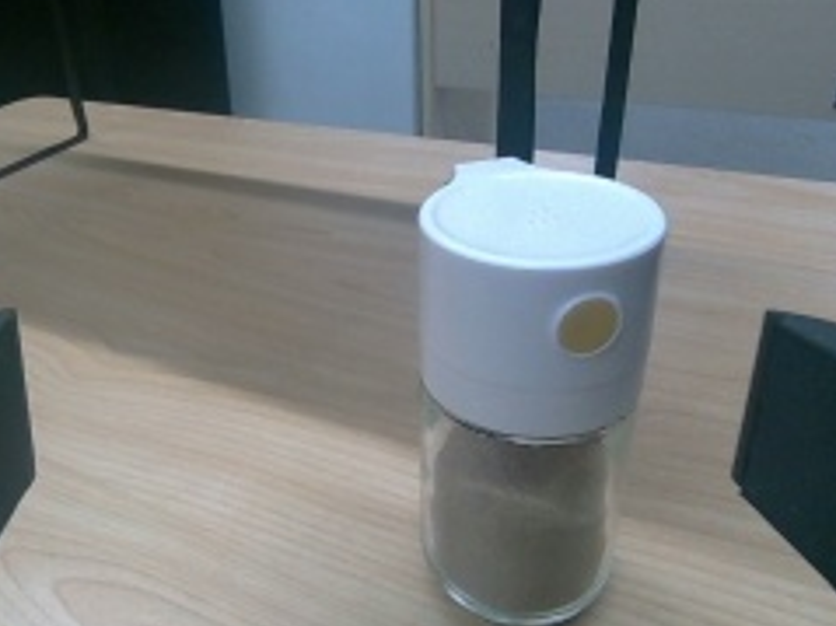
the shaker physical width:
6 centimeters
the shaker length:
17 centimeters
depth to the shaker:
22 centimeters
